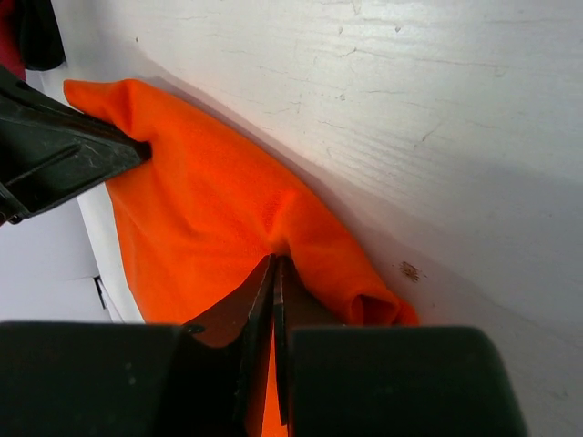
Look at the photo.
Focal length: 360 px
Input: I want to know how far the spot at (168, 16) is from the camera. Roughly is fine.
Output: 166 millimeters
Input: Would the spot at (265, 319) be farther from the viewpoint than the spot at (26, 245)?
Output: no
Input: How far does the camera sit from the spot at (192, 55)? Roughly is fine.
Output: 159 millimeters
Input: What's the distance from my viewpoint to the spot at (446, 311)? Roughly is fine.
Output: 94 millimeters
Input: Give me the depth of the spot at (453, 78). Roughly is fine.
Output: 74 millimeters
